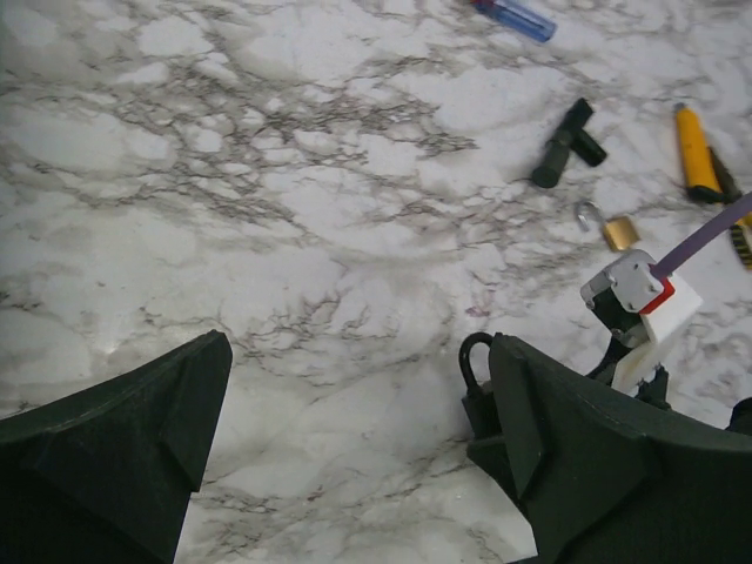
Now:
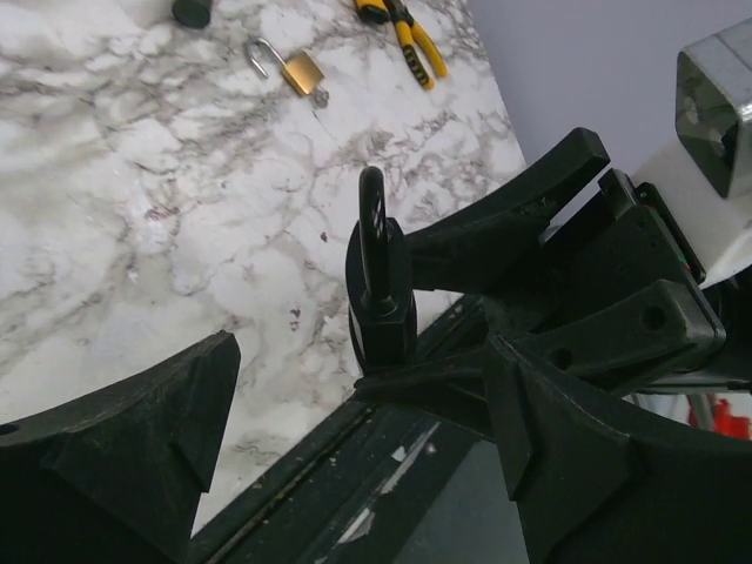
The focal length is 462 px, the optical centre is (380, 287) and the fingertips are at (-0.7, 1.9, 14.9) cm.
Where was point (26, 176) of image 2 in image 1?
[406, 264]
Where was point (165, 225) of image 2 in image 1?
[476, 321]
